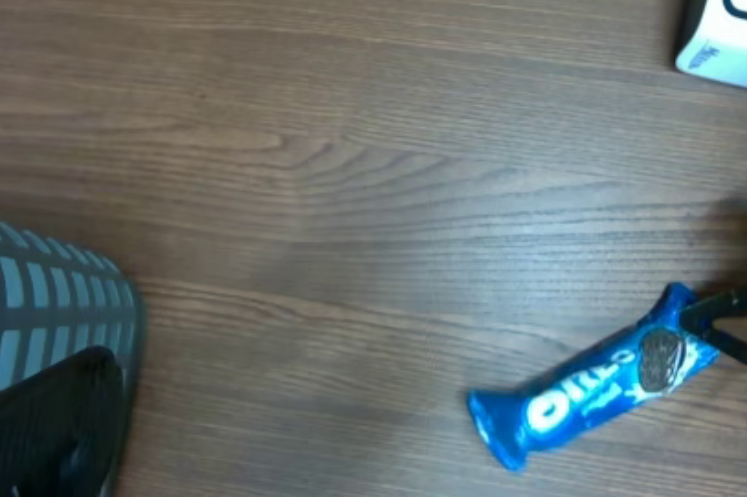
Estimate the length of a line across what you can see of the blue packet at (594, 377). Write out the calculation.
Physical span ≈ 16.2 cm
Edges: (483, 438), (684, 330)
Span in pixels = √((684 − 483)² + (438 − 330)²) = 228 px
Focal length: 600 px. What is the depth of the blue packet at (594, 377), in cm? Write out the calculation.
Distance = focal length × physical span ÷ span in pixels = 600 × 16.2 ÷ 228 = 42.6 cm
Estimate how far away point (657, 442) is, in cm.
43.1
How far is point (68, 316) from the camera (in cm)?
31.3
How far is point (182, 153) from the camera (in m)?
0.471
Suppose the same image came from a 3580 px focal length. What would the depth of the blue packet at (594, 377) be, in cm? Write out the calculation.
Distance = focal length × physical span ÷ span in pixels = 3580 × 16.2 ÷ 228 = 254.4 cm
